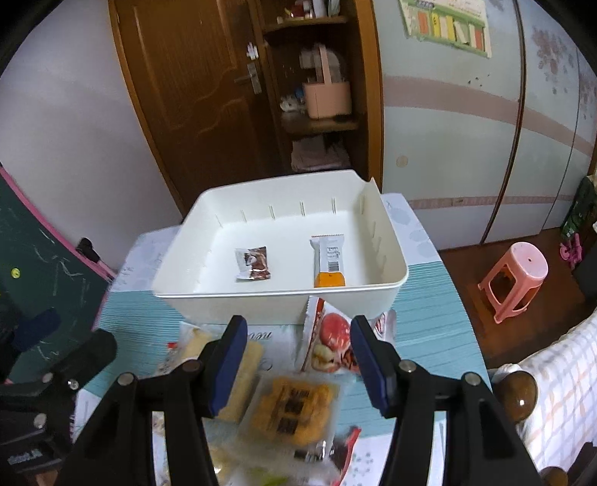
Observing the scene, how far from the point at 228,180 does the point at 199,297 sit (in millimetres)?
1427

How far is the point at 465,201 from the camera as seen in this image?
0.933m

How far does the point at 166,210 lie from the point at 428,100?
5.402 ft

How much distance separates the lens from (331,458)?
0.498 feet

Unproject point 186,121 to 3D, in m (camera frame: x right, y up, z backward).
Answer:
(-0.701, 0.775, -1.207)

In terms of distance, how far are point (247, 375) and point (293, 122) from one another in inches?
36.13

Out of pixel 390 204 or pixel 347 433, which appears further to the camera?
pixel 390 204

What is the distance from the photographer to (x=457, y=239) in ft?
3.623

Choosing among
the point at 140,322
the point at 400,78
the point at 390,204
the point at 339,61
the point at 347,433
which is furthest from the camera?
the point at 339,61

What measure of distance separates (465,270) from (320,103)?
1.107 metres

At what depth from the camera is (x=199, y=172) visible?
4.799ft

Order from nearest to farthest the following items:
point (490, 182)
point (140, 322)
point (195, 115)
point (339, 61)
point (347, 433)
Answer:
point (347, 433) → point (140, 322) → point (339, 61) → point (490, 182) → point (195, 115)

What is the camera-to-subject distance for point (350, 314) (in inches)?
10.08

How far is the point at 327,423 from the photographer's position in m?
0.159

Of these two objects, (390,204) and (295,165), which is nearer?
(390,204)

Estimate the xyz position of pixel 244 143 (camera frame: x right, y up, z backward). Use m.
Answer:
(-0.337, 0.632, -1.352)

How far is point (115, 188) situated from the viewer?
0.955m

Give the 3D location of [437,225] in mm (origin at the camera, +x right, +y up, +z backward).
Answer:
(703, 102, -1036)

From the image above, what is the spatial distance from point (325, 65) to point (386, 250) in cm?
77.6

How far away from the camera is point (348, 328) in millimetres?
209

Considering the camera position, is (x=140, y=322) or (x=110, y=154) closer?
(x=140, y=322)

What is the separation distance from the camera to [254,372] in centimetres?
22.9

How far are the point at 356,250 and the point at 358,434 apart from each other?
0.893 ft
